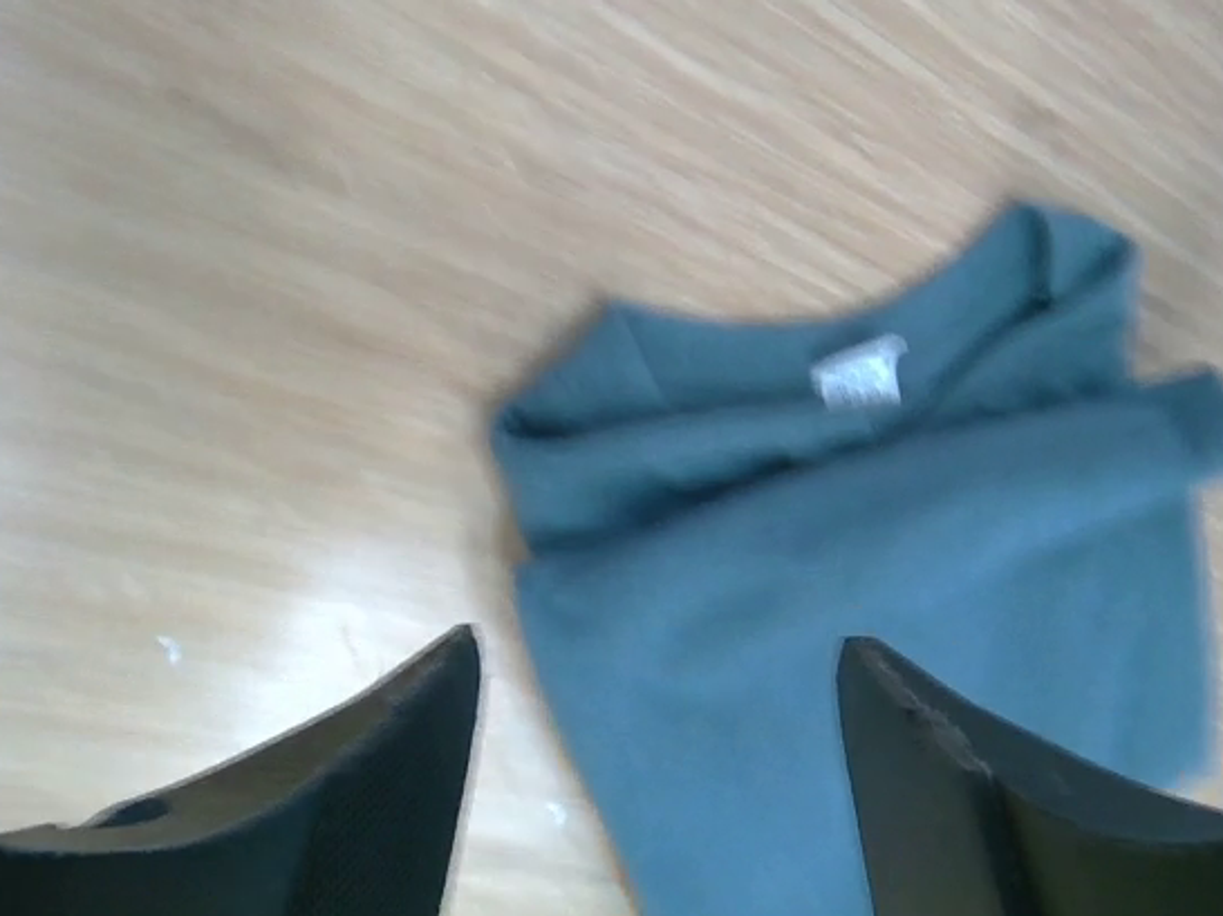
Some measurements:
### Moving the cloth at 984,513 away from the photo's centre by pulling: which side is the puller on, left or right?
right

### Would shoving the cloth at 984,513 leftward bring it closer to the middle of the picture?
yes

